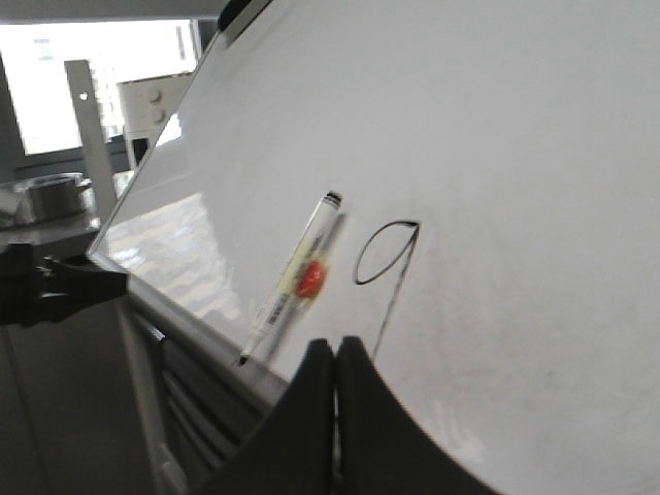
How far into the scene is the surface at (220, 358), counting from the camera, in m? That's 0.419m.
I want the depth gap: how far behind the surface at (285, 65) is the surface at (127, 198), in m? It's 0.235m deeper.
Which of the surface at (349, 382) or the surface at (315, 225) is the shorter distance from the camera? That would be the surface at (349, 382).
Guess how far the surface at (387, 343) is from the lens. In m, please. The camera is 0.304m from the surface at (387, 343).
